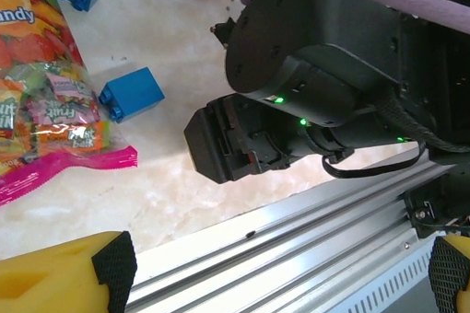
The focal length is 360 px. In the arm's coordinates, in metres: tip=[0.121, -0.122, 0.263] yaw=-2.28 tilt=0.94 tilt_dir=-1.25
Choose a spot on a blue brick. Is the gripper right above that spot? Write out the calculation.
Blue brick: pixel (133, 93)
Going straight down, the gripper lands at: (100, 236)
Error right in the picture ≈ 0.005 m
Error up in the picture ≈ 0.116 m
Picture right, in the arm's axes = (cos(yaw), sin(yaw)) = (cos(-2.28), sin(-2.28)) = (-0.651, -0.759)
Picture up, in the arm's axes = (-sin(yaw), cos(yaw)) = (0.759, -0.651)
Move = error right × picture right + error up × picture up = 0.005 × (-0.651, -0.759) + 0.116 × (0.759, -0.651) = (0.085, -0.079) m
Goal = tip + move = (0.121, -0.122) + (0.085, -0.079) = (0.206, -0.201) m
Distance to move = √(0.085² + (-0.079)²) = 0.116 m
Lined up (within 0.02 m)? 0.116 ≥ 0.02, so no
